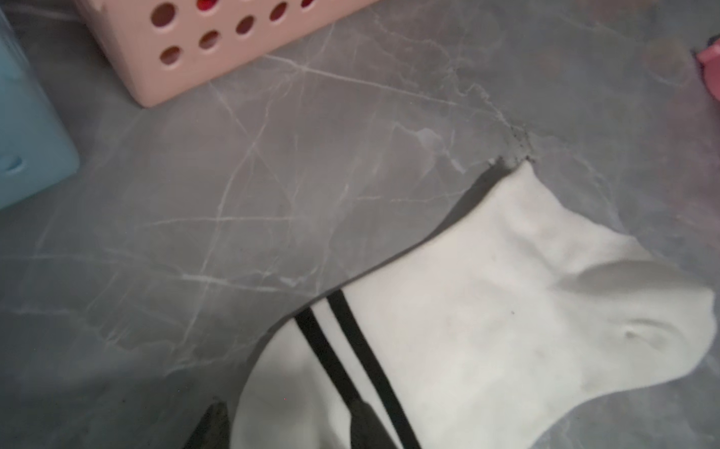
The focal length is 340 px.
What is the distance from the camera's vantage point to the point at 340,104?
150 millimetres

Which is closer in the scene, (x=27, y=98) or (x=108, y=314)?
(x=27, y=98)

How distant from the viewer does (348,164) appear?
0.142 metres

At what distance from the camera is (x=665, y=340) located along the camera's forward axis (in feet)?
0.487

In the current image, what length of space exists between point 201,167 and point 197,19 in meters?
0.046

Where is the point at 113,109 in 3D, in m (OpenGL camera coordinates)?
(-0.092, 0.041, -0.112)

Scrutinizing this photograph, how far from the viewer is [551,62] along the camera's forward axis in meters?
0.208

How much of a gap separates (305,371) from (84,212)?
0.296ft

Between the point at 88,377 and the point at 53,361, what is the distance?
0.011m

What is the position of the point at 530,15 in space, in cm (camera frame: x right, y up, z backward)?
(9.3, 11.1, -21.5)

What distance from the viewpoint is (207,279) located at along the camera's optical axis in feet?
0.356

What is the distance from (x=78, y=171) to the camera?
0.102m

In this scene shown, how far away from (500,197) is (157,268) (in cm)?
14.0

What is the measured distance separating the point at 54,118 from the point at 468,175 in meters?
0.157

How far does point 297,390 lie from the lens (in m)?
0.109

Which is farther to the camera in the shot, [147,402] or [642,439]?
[642,439]

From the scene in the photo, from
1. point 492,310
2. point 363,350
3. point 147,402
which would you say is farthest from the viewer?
point 492,310

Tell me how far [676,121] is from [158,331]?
28.4 centimetres

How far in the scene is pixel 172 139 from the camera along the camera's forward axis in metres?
0.118

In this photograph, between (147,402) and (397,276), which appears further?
(397,276)

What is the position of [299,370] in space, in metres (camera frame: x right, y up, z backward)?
(-0.021, -0.046, -0.110)

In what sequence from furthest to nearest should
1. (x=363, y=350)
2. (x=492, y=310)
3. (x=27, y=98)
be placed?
(x=492, y=310) > (x=363, y=350) > (x=27, y=98)

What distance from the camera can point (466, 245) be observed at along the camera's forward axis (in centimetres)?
14.7
